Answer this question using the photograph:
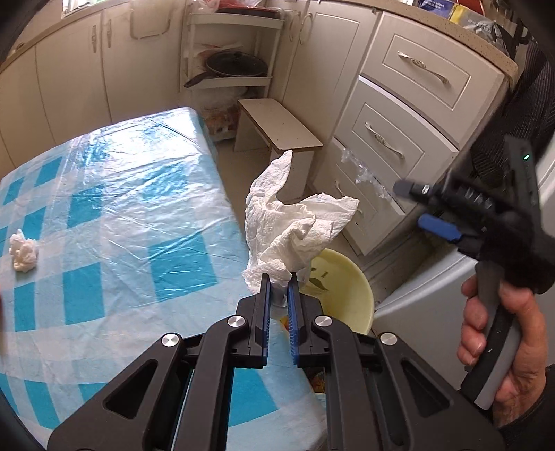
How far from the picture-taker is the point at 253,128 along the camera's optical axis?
0.85m

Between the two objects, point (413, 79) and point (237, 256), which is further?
point (413, 79)

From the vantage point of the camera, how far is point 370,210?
1.873 feet

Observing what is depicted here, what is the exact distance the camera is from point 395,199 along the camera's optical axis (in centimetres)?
48.8

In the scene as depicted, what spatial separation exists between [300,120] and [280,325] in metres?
0.75

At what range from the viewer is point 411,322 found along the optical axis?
0.37 metres

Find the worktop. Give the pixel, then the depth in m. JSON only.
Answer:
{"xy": [114, 208], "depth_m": 0.187}

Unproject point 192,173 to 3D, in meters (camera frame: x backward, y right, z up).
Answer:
(-0.234, -0.099, 0.061)

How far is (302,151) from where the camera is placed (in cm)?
62.7

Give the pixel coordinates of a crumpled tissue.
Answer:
(23, 253)

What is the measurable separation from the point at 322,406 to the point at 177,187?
25.7cm

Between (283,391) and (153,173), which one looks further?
(153,173)

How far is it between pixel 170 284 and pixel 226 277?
0.163ft

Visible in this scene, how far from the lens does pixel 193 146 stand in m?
0.26

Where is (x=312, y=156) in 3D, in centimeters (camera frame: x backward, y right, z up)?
(-70.5, 12.5, 23.9)

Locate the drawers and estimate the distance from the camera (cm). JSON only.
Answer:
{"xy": [399, 146], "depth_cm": 42.7}

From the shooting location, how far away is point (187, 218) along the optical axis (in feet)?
0.65

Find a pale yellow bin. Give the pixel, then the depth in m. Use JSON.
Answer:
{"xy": [350, 295], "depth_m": 0.427}

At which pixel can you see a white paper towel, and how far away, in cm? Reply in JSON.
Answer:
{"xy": [291, 226], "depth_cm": 11.0}

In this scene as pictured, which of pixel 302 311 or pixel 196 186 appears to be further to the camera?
pixel 196 186

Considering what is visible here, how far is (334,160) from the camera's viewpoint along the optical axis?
0.64 m

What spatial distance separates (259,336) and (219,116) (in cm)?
95.7
